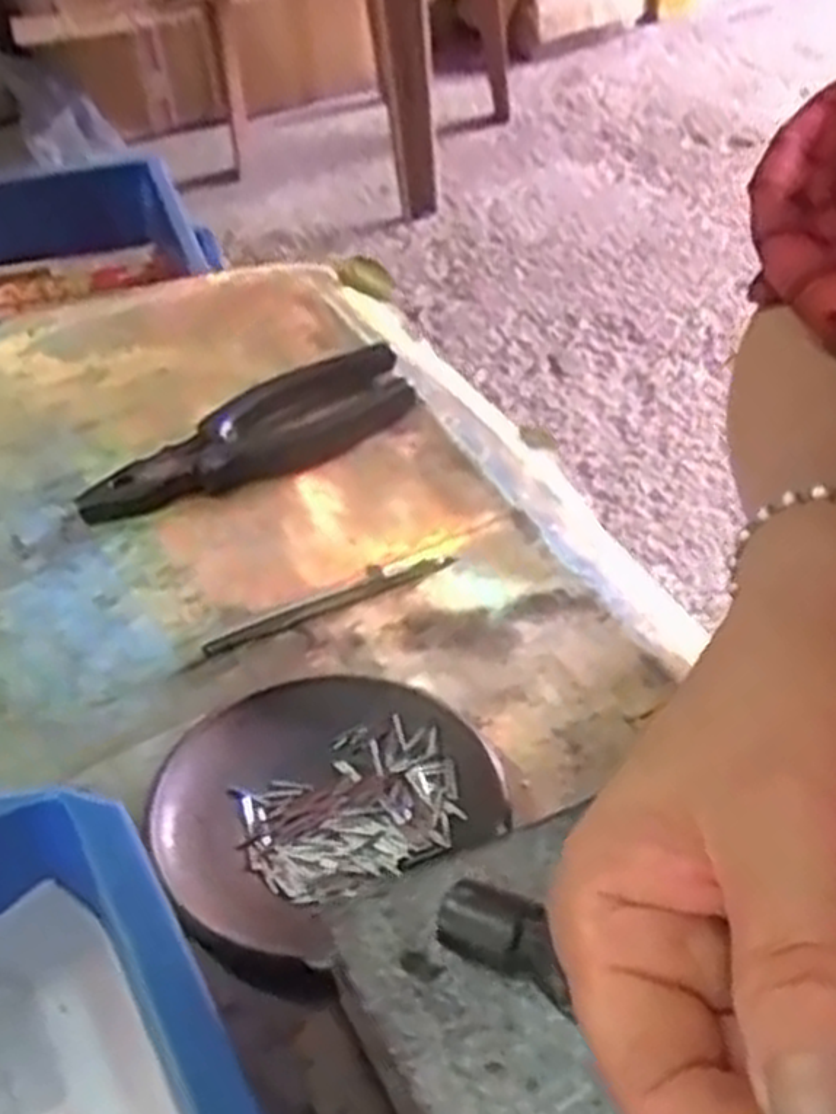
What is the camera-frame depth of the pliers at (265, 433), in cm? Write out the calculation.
Edges: (78, 513), (402, 376)
Physical size parallel to the image plane ~ 15.6 cm
Size in pixels = sqrt((402 - 78)**2 + (513 - 376)**2) = 352 px
Focal length ~ 1130 px
Distance from the camera = focal length * physical size / size in pixels = 1130 * 15.6 / 352 = 50.1 cm
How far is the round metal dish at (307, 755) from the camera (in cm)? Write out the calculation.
Edges: (180, 916), (455, 711)
Physical size parallel to the image plane ~ 11.3 cm
Size in pixels = sqrt((455 - 180)**2 + (916 - 711)**2) = 343 px
Distance from the camera = focal length * physical size / size in pixels = 1130 * 11.3 / 343 = 37.2 cm
